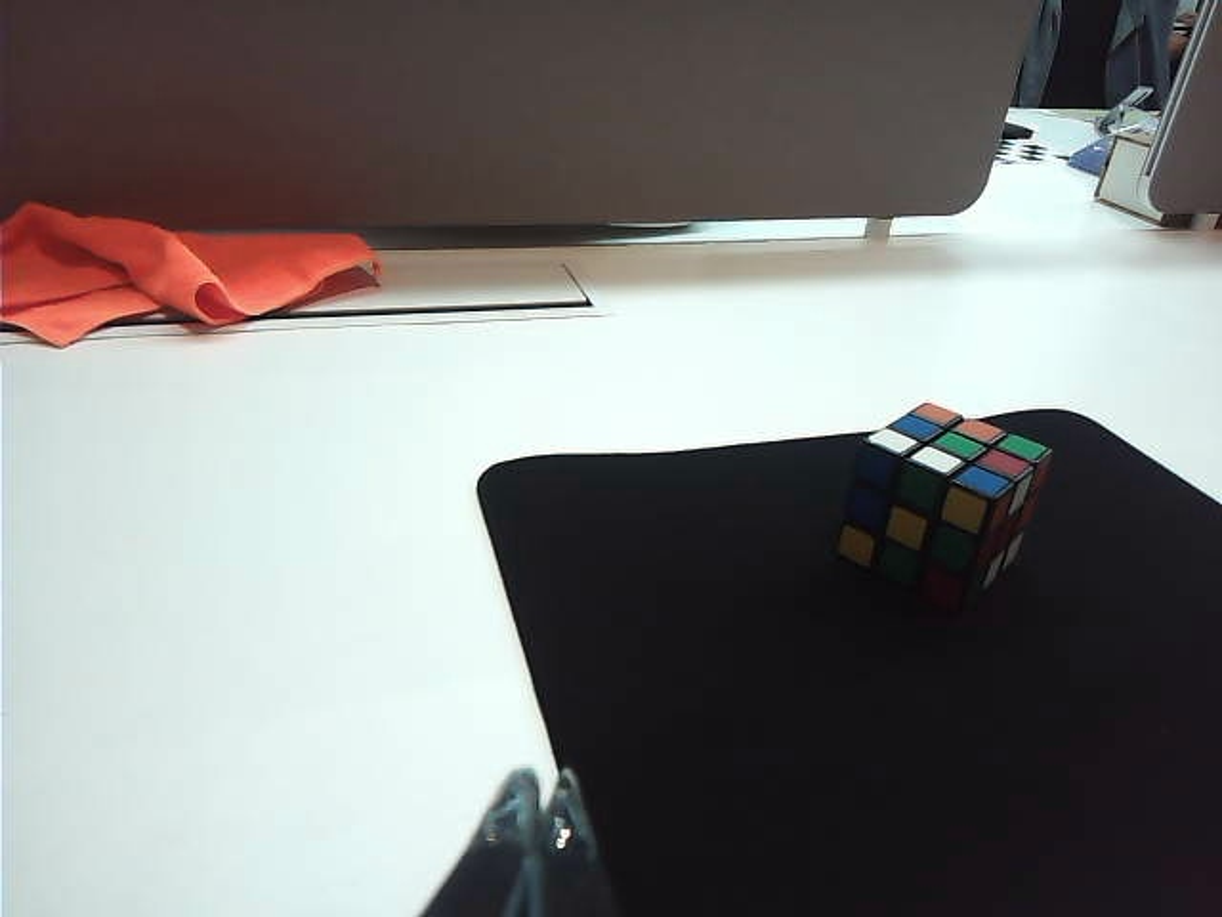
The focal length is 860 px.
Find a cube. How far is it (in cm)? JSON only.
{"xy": [944, 491], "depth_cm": 33.4}
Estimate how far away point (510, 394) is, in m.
0.497
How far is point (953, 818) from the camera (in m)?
0.270
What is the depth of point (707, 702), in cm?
30.3
